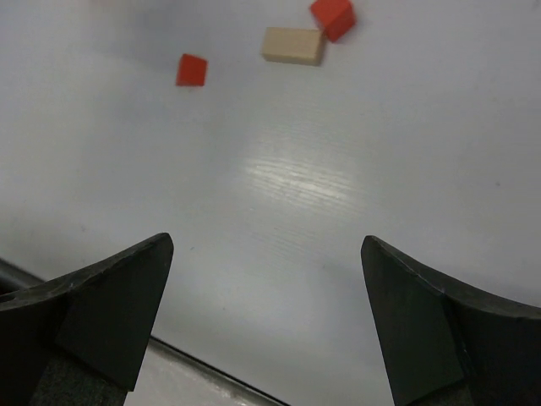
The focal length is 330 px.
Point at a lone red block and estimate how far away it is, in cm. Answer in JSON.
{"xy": [191, 70], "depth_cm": 36.6}
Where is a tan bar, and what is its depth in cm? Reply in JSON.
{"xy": [292, 46], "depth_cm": 32.0}
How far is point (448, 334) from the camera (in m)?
0.073
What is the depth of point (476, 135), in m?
0.274
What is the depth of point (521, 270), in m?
0.257
